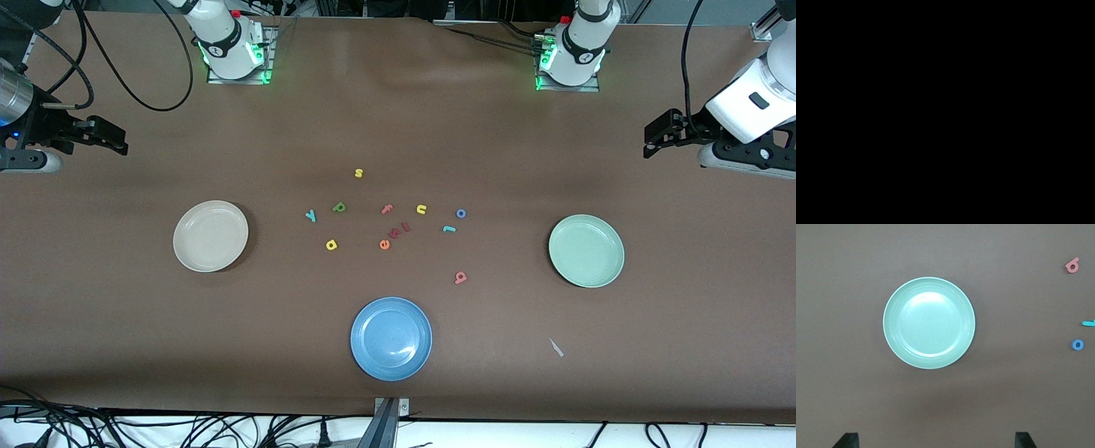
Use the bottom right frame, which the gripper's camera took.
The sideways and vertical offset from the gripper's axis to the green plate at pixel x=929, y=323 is 0.044 m left and 0.055 m up.
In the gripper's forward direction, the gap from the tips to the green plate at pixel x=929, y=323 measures 0.430 m.
